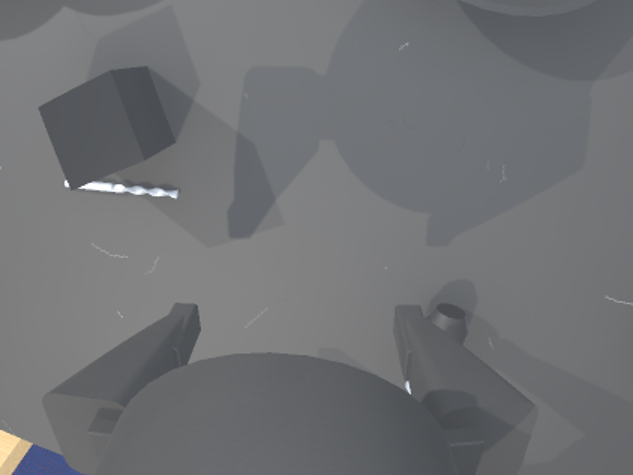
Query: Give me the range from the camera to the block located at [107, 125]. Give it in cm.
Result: 15.8 cm.
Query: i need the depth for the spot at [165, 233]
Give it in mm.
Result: 207 mm.
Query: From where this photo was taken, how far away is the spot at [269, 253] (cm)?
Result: 20.8 cm.
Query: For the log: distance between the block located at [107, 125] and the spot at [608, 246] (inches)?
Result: 8.4 in.
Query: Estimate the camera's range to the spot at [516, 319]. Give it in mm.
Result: 213 mm.
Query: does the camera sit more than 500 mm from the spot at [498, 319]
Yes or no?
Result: No.
